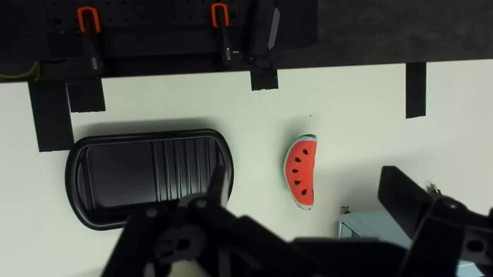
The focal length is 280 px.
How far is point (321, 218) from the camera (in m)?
0.583
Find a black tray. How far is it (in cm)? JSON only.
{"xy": [131, 170], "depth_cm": 46.9}
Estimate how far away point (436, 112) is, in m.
0.602
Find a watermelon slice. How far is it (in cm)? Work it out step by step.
Position in the image: (300, 156)
Endpoints: (297, 204), (301, 136)
Apparent span = sqrt((301 - 297)^2 + (204 - 136)^2) = 68 px
Real span: about 12.3 cm
Depth = focal length * real span / apparent span = 280 * 12.3 / 68 = 50.6 cm
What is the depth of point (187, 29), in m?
0.495
